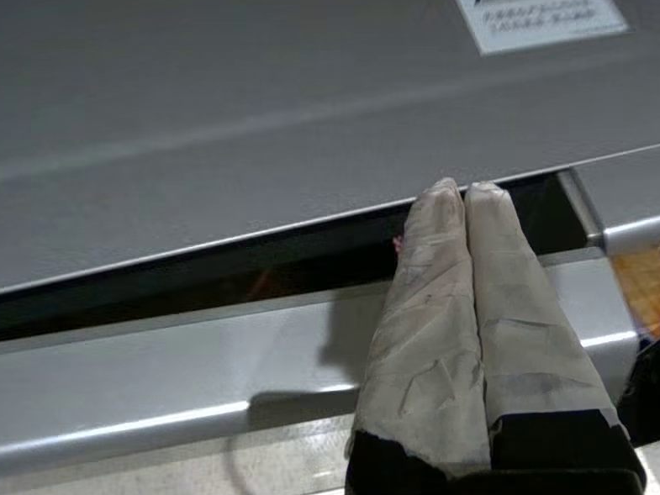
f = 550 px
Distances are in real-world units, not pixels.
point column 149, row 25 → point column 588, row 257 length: 18.9 cm.
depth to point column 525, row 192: 18.8 cm.
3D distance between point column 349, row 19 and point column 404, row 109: 5.5 cm.
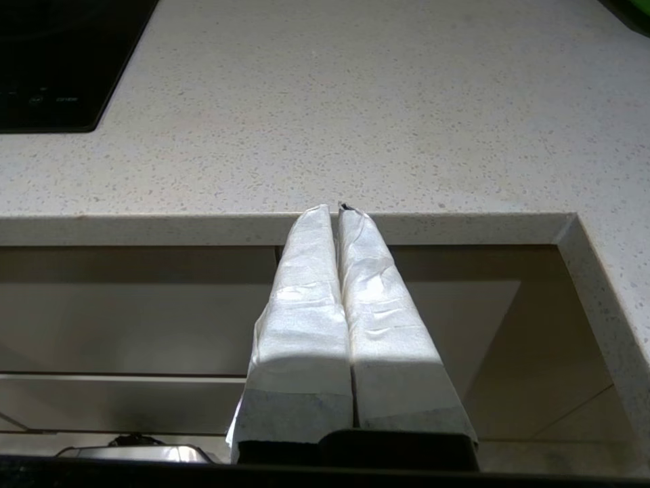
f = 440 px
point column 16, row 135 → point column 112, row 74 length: 9.2 cm.
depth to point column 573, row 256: 28.2 cm.
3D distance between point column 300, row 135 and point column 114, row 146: 14.2 cm.
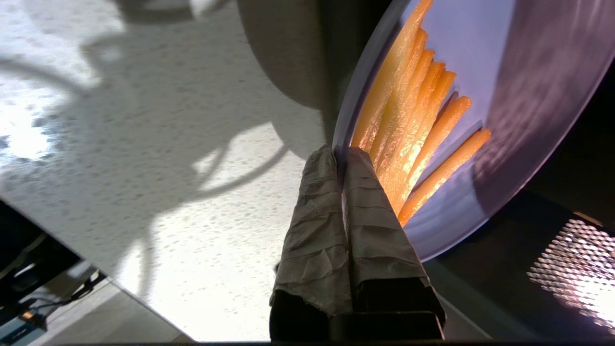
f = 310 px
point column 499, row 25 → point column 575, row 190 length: 15.2 cm.
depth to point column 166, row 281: 24.9 cm.
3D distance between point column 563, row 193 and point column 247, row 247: 26.2 cm.
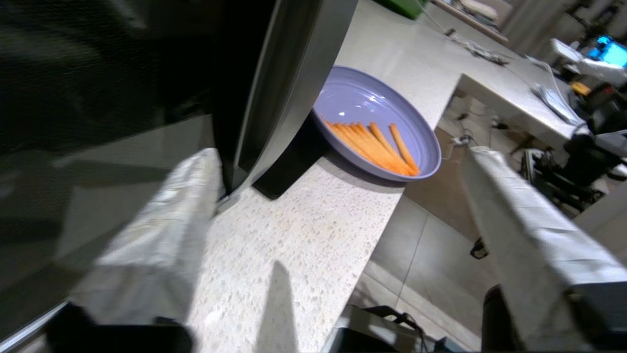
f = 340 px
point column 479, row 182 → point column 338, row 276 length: 18.4 cm.
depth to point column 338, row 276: 27.7 cm.
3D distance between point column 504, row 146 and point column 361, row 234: 257.9 cm.
